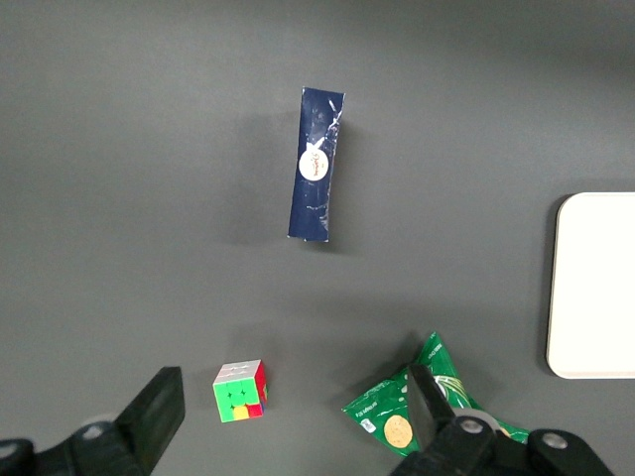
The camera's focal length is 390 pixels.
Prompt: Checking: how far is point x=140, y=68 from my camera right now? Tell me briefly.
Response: Point x=140, y=68 appears at a camera distance of 19.3in.

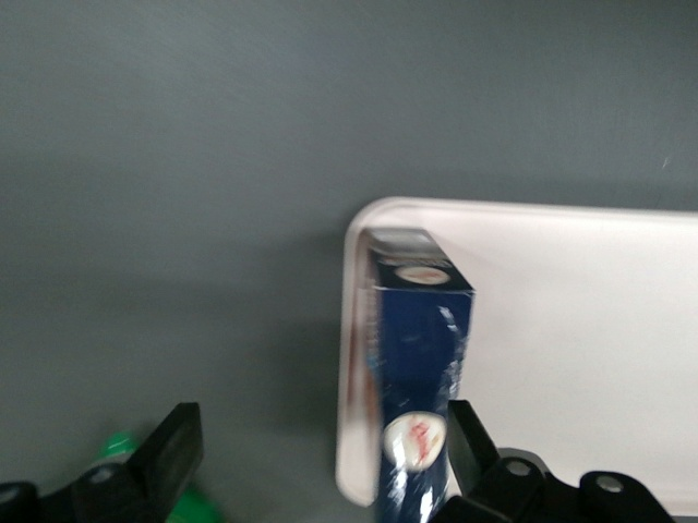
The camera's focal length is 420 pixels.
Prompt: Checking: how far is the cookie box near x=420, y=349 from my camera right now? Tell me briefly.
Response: The cookie box near x=420, y=349 appears at a camera distance of 6.0in.

